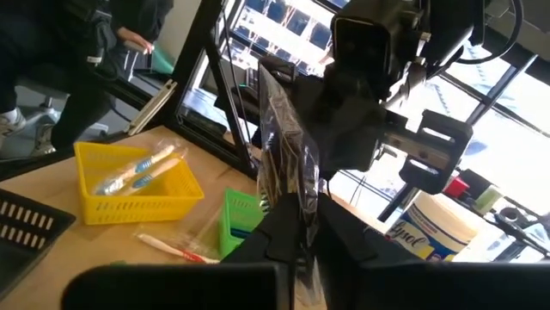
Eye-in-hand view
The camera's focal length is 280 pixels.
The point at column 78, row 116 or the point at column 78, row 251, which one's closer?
The point at column 78, row 251.
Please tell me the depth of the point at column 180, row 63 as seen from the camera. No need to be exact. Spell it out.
Two feet.
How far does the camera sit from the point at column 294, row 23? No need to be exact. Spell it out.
Ten feet.
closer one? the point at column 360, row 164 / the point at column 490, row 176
The point at column 360, row 164.
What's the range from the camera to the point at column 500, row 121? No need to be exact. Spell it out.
Ten feet.
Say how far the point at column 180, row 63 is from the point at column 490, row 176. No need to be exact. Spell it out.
Twelve feet.
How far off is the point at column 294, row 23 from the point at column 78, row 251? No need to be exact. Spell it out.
Eleven feet.
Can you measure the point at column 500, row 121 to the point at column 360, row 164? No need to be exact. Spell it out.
Twelve feet.
